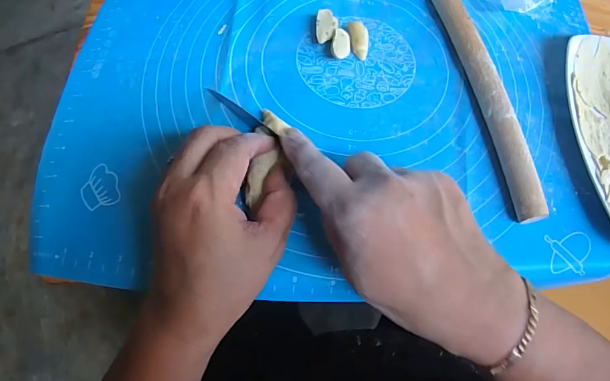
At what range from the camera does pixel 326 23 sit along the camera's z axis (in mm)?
315

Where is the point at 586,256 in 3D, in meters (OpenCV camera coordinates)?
(0.220, 0.041, 0.266)

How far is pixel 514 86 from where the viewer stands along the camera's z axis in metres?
0.32

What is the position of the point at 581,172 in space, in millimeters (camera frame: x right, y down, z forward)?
(228, -26, 287)

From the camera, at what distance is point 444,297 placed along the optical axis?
7.52 inches

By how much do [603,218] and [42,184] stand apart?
0.46 m

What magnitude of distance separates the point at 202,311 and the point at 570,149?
30.9 centimetres

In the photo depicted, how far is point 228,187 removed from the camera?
0.22 m

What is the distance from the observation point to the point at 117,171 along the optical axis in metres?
0.29

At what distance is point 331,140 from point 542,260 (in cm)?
17.9

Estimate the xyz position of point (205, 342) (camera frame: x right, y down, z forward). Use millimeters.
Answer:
(-59, 88, 225)

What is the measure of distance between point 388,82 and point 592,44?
217 mm

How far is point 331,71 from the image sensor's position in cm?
31.6

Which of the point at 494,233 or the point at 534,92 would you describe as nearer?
the point at 494,233

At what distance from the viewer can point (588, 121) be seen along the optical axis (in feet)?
0.96

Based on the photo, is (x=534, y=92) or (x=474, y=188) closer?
(x=474, y=188)

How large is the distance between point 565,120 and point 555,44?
0.295 feet

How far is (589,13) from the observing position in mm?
348

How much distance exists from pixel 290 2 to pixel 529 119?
0.740 ft

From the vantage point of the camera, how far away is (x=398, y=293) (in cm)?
19.7
